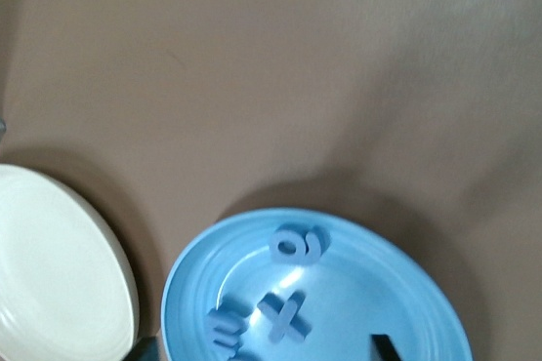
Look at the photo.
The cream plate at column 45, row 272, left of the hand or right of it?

left

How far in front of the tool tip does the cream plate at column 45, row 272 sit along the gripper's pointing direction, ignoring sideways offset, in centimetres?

about 15.3 cm

